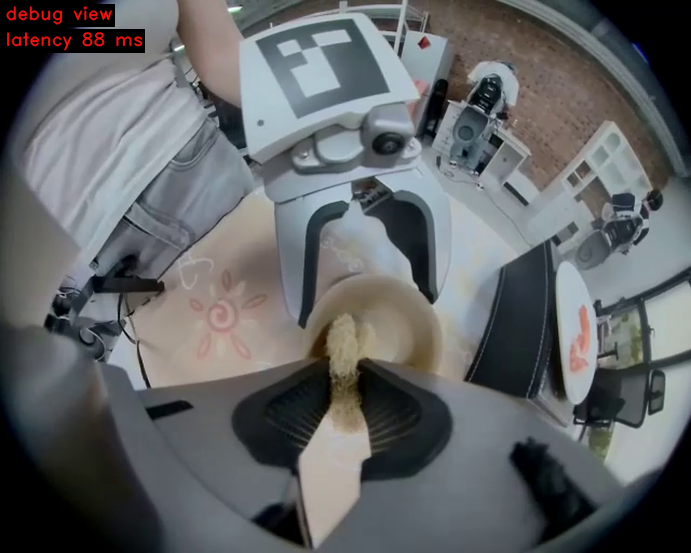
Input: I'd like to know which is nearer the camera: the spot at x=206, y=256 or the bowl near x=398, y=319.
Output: The bowl near x=398, y=319 is in front.
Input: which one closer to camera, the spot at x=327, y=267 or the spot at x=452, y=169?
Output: The spot at x=327, y=267.
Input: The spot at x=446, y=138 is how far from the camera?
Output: Estimated at 168.4 centimetres.
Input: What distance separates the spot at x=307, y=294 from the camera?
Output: Maybe 11.0 centimetres.
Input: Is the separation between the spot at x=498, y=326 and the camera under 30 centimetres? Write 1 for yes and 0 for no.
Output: 1
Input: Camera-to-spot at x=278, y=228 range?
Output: About 9.6 centimetres from the camera.
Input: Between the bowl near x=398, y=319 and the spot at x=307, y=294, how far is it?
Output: Just about 10.3 centimetres.
